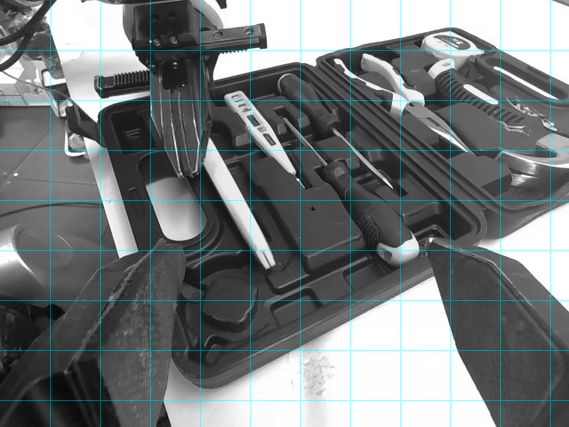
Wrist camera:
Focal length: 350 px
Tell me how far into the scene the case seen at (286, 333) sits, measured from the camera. 165mm.
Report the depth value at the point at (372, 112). 280mm.
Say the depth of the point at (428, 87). 319mm.
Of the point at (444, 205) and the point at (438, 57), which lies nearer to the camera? The point at (444, 205).
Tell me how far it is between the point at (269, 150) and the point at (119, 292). 201mm.
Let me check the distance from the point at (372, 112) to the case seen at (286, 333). 193mm.
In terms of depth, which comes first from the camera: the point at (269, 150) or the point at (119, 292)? The point at (119, 292).
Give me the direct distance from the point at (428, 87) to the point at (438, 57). 60mm.
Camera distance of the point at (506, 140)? 269mm.
